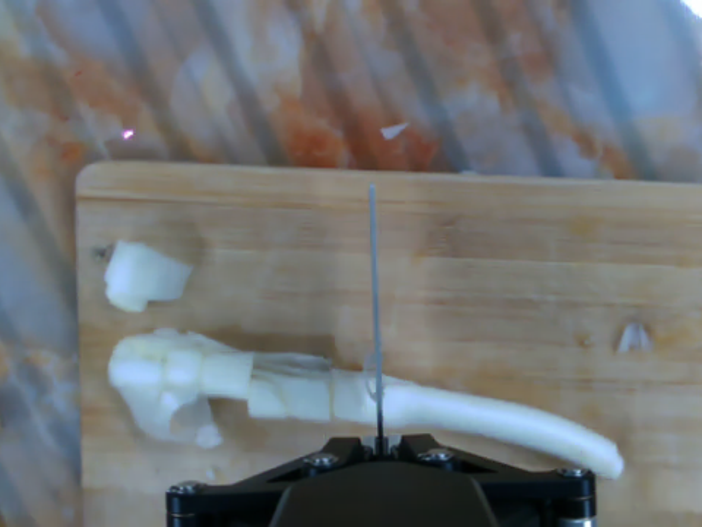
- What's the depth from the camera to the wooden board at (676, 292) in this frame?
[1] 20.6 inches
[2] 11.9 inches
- [2] 11.9 inches
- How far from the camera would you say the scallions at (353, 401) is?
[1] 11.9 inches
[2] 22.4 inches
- [1] 11.9 inches
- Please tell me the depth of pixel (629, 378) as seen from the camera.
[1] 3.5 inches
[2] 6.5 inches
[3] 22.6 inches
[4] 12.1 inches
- [4] 12.1 inches
